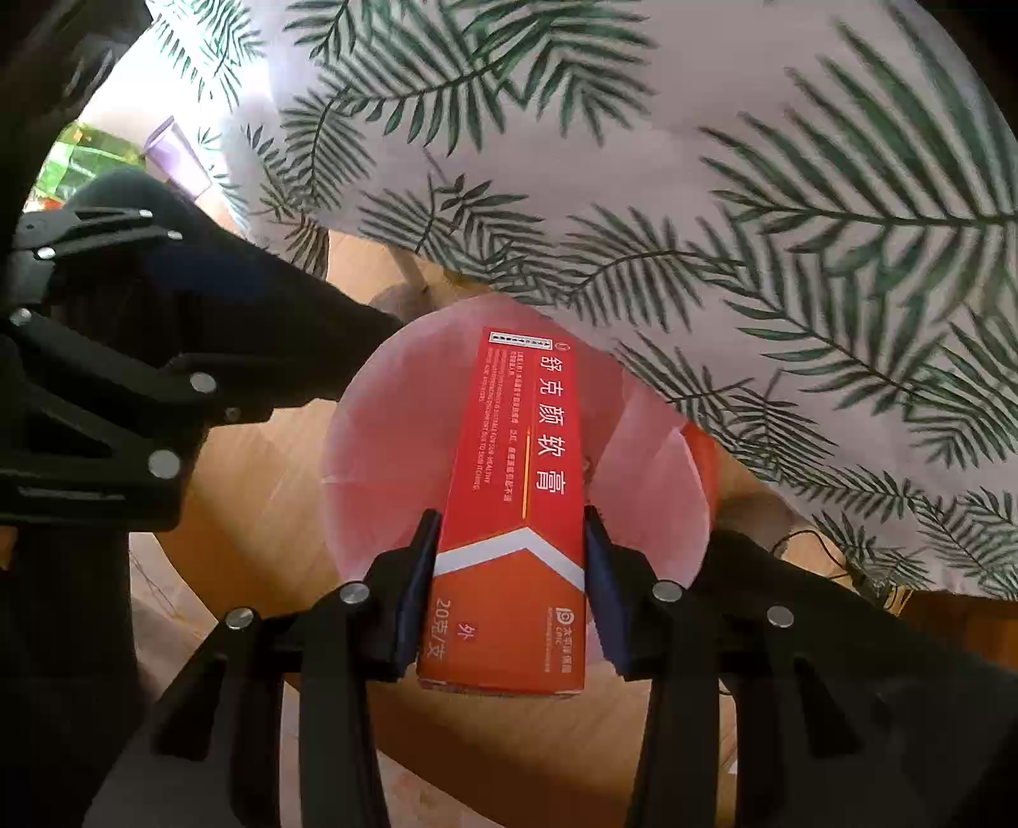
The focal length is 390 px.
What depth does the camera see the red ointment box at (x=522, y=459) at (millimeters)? 120 mm
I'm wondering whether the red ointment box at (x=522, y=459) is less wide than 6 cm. Yes
